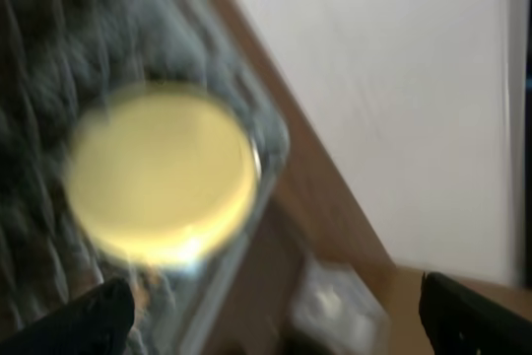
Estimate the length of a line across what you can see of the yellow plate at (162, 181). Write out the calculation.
Physical span ≈ 17.3 cm
Edge pixels: (71, 159), (255, 190)
Span in pixels = √((255 − 71)² + (190 − 159)²) = 187 px
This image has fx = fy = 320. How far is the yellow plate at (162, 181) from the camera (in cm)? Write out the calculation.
Depth = focal length × physical span / span in pixels = 320 × 17.3 / 187 = 29.6 cm
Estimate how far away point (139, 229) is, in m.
0.274
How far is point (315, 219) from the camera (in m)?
0.740
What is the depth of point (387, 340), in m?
1.044
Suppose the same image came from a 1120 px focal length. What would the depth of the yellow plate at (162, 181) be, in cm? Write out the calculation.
Depth = focal length × physical span / span in pixels = 1120 × 17.3 / 187 = 103.6 cm
